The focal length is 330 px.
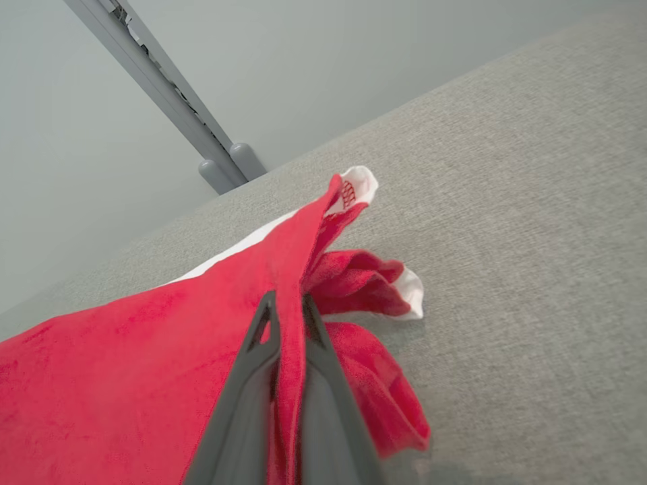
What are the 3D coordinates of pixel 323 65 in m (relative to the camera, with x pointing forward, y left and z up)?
(0.501, 0.000, 0.266)

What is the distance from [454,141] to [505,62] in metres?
0.088

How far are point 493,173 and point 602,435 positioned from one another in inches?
4.99

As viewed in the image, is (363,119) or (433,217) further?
(363,119)

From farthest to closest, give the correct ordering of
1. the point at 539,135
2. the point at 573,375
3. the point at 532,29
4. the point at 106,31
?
the point at 532,29, the point at 106,31, the point at 539,135, the point at 573,375

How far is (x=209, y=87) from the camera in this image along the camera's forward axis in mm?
495

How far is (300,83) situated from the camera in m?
0.517

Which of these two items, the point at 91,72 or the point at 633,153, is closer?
the point at 633,153

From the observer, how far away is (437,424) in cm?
13.1

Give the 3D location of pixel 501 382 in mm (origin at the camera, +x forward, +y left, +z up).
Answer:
(132, -65, -52)

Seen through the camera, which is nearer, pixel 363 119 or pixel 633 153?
pixel 633 153

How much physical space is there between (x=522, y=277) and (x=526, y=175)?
0.061 meters

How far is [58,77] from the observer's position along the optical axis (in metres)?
0.436

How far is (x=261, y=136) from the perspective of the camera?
575 mm

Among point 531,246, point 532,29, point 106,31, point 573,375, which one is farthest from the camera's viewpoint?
point 532,29

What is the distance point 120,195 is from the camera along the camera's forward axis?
0.611 meters

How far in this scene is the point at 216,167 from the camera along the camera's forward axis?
23.66 inches

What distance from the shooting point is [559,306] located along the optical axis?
0.140 m

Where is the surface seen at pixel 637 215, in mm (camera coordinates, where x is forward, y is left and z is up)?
(149, -129, 11)

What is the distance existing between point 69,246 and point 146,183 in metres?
0.283

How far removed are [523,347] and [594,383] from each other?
0.023 m

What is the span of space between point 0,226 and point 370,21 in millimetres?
803

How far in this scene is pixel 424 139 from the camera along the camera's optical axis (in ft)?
0.765
